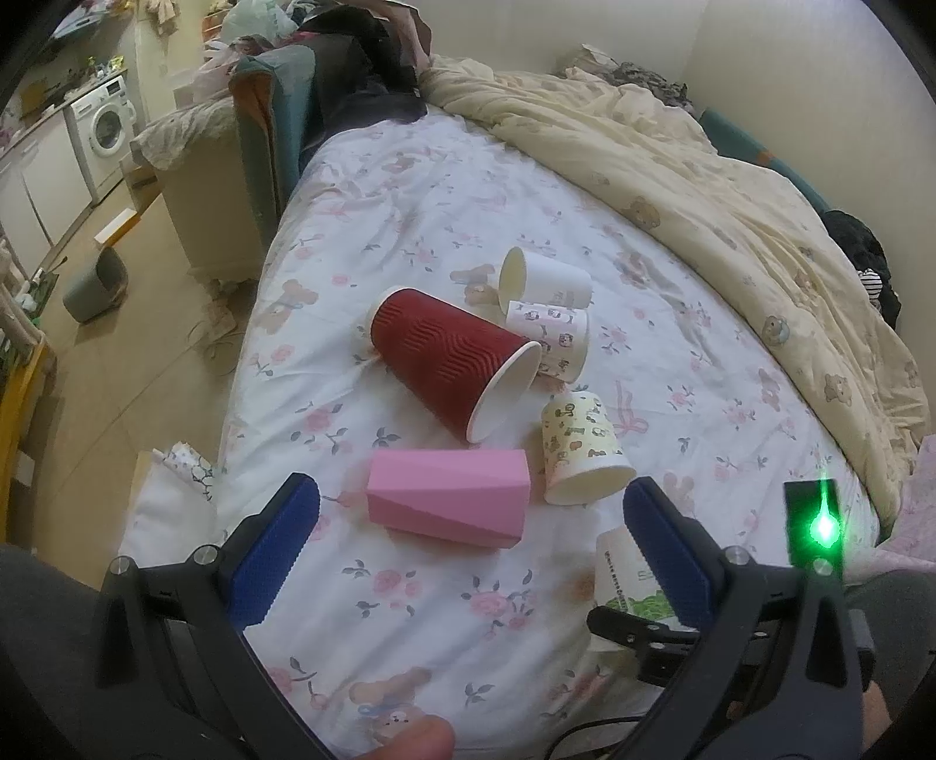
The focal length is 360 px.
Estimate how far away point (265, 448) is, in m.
0.223
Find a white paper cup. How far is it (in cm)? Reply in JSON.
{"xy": [531, 278], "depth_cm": 31.8}
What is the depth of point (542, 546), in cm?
24.2
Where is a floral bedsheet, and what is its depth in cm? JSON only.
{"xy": [381, 629], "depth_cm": 17.9}
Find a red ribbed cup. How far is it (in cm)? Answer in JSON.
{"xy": [466, 368], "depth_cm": 23.3}
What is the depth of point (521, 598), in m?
0.214
